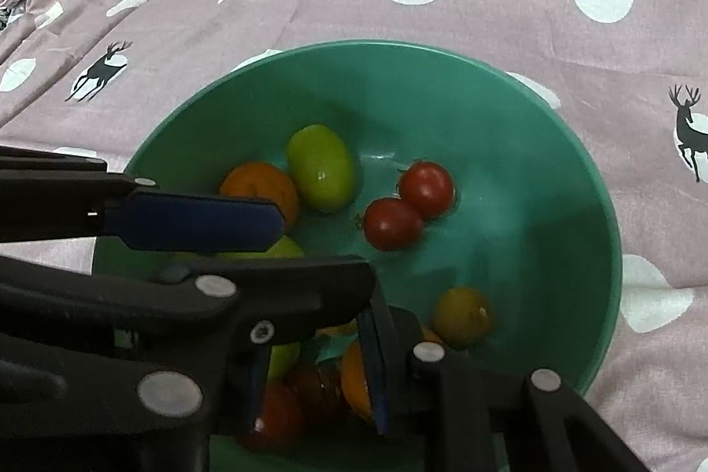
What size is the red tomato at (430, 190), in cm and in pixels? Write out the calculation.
Real span ~ 3.1 cm
Edge pixels: (408, 168), (448, 209)
Span in the image = sqrt((448 - 408)**2 + (209 - 168)**2) = 57 px
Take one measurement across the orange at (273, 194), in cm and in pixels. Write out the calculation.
Real span ~ 4.1 cm
Edge pixels: (231, 171), (299, 209)
Span in the image = sqrt((299 - 231)**2 + (209 - 171)**2) = 78 px
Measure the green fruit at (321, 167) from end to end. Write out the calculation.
Real span ~ 4.9 cm
Edge pixels: (302, 129), (343, 208)
Span in the image = sqrt((343 - 302)**2 + (208 - 129)**2) = 89 px
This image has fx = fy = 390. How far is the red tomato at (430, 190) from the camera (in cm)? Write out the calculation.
Depth = focal length * real span / span in the image = 390 * 3.1 / 57 = 21.2 cm
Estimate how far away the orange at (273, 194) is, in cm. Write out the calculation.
Depth = focal length * real span / span in the image = 390 * 4.1 / 78 = 20.5 cm
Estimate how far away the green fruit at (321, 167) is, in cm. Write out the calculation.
Depth = focal length * real span / span in the image = 390 * 4.9 / 89 = 21.5 cm
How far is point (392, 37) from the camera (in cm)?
31.9
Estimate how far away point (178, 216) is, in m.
0.107
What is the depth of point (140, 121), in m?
0.293
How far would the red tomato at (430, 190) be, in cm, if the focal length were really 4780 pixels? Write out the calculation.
Depth = focal length * real span / span in the image = 4780 * 3.1 / 57 = 260.0 cm
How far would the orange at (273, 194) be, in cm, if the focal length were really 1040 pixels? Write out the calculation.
Depth = focal length * real span / span in the image = 1040 * 4.1 / 78 = 54.7 cm
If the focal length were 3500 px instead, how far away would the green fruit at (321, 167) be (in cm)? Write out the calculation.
Depth = focal length * real span / span in the image = 3500 * 4.9 / 89 = 192.7 cm
